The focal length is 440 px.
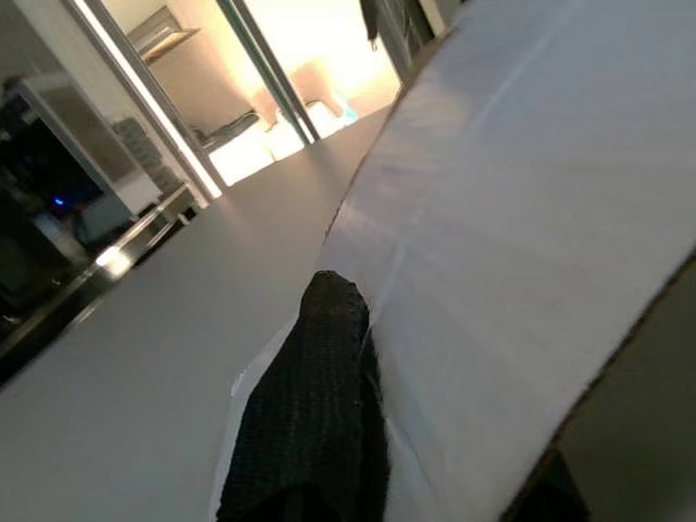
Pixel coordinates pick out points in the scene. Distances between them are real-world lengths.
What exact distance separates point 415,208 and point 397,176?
2.1 cm

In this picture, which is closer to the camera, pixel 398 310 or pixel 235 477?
pixel 235 477

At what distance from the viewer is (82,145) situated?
3.660 ft

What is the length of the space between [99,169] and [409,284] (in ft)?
4.087

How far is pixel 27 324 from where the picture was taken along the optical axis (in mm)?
827

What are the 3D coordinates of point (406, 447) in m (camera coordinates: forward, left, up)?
(0.064, -0.009, -0.028)

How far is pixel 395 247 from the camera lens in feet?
0.327

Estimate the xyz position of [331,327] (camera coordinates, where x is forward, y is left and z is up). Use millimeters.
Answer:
(71, 2, -11)

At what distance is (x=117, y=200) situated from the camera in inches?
44.23

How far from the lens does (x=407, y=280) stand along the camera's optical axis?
87mm

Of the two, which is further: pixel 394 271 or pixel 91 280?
pixel 91 280

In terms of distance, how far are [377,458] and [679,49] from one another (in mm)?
77

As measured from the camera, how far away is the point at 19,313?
82.9 centimetres

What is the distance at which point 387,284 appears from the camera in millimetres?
92

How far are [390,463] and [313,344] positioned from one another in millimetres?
21

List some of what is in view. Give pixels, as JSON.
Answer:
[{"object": "box", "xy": [512, 251]}]

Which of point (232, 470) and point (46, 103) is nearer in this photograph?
point (232, 470)

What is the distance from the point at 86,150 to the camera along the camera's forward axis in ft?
3.669
